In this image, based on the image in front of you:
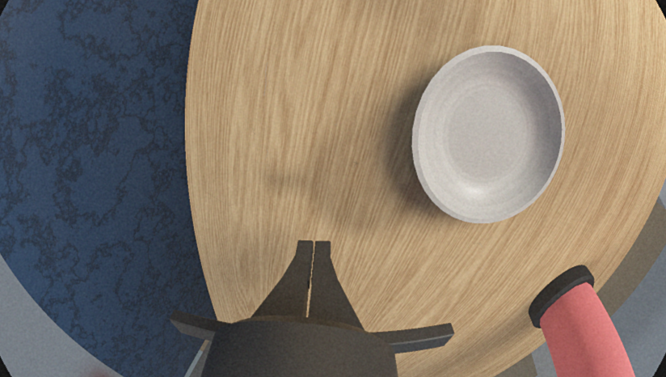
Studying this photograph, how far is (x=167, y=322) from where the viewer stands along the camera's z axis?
0.553 m

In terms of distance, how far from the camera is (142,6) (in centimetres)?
22.6

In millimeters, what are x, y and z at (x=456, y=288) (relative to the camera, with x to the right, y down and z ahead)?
(106, 86, 167)

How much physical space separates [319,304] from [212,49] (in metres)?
0.155

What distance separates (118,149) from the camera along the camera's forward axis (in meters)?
0.311

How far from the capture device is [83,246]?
0.812 feet

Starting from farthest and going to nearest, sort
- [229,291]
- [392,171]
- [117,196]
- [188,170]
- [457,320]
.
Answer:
1. [117,196]
2. [229,291]
3. [457,320]
4. [188,170]
5. [392,171]

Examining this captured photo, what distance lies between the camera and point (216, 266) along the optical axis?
8.25 inches

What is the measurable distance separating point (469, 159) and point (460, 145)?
0.011m

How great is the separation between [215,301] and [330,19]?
0.316 metres

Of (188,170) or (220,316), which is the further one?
(220,316)

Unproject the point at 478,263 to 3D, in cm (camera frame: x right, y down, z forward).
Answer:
(11.5, 5.9, 15.2)

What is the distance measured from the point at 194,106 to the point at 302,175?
9.3cm

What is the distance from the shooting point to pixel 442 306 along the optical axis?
0.180 meters

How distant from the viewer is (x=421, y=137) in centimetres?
10.6

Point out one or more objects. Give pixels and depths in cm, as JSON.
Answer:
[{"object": "bowl", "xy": [488, 134], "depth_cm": 10.8}]

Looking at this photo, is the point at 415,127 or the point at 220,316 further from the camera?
the point at 220,316

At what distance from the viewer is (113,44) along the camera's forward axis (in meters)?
0.212
